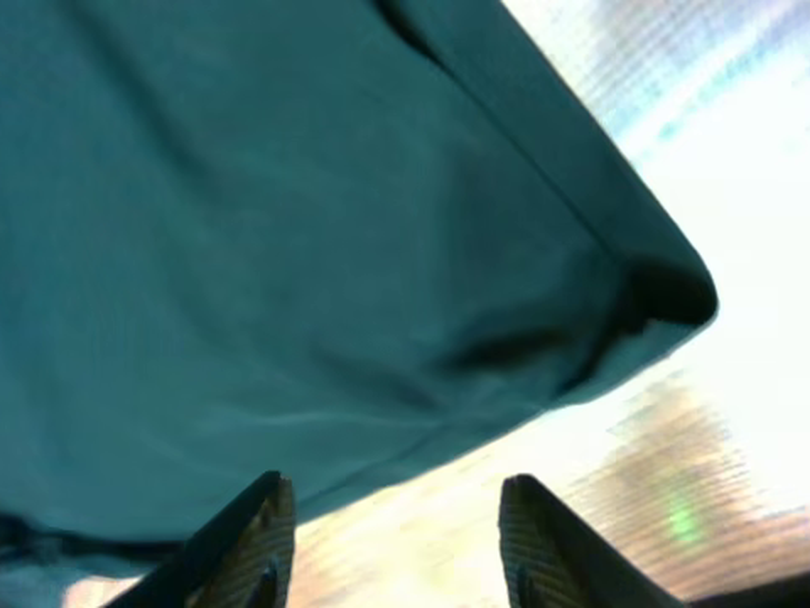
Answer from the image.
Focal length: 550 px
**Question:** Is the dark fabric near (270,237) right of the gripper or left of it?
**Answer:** left

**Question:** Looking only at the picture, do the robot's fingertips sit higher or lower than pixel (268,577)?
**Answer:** higher

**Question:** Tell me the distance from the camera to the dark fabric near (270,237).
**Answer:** 17.8 centimetres

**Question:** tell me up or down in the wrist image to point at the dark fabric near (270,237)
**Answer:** up

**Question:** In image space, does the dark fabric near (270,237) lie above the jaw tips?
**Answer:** yes

